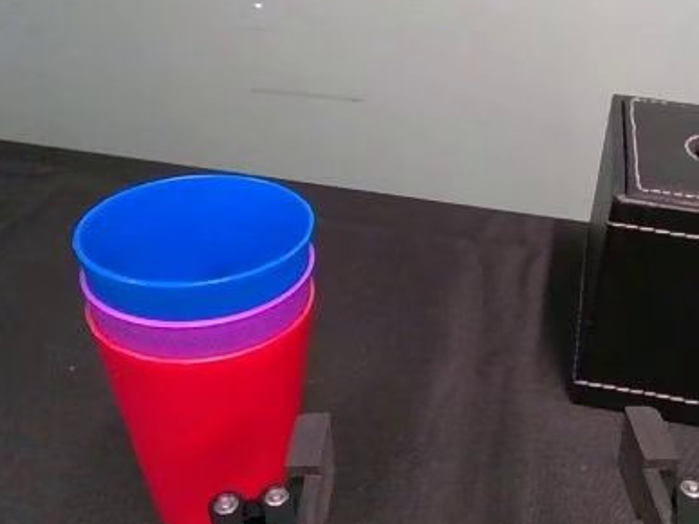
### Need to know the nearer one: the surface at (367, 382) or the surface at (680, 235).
surface at (680, 235)

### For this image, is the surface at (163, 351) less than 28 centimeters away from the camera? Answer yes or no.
Yes.

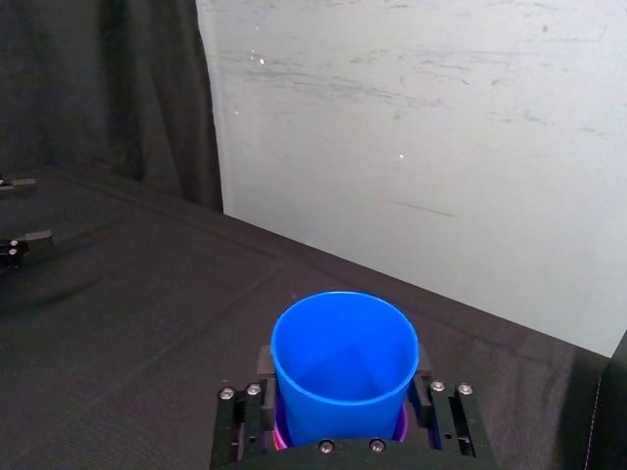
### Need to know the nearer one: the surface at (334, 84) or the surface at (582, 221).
surface at (582, 221)

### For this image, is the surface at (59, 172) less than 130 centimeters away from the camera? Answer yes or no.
Yes.

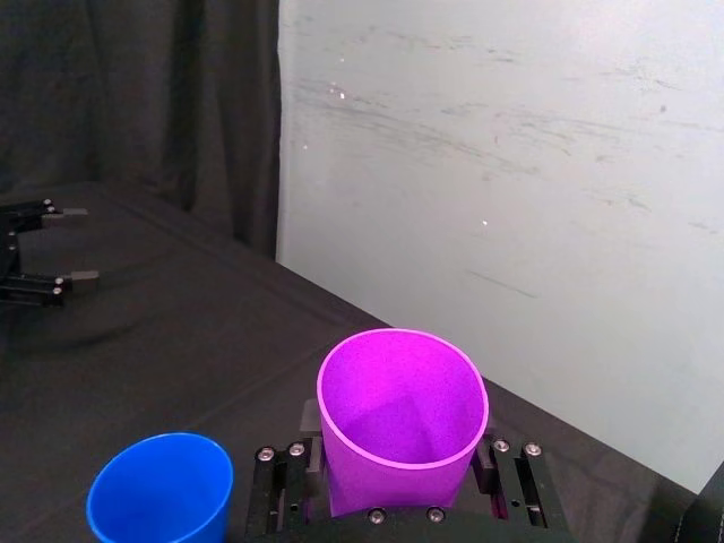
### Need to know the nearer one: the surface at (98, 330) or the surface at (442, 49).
surface at (98, 330)

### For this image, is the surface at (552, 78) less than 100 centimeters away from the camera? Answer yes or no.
Yes.

